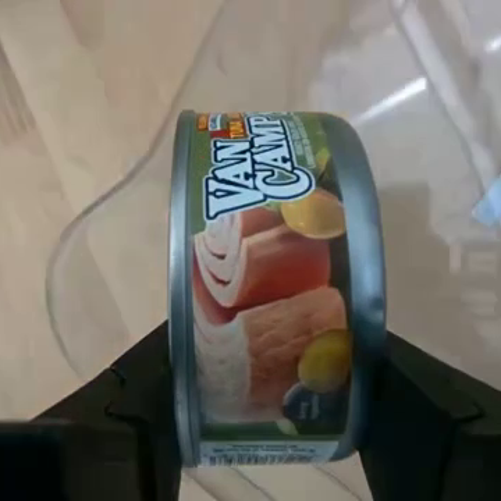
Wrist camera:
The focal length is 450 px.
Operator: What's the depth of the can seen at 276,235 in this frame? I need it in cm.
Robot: 8 cm.
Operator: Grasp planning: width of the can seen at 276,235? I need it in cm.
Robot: My estimate is 4 cm.
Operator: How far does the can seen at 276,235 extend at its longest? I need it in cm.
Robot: Estimated 8 cm.
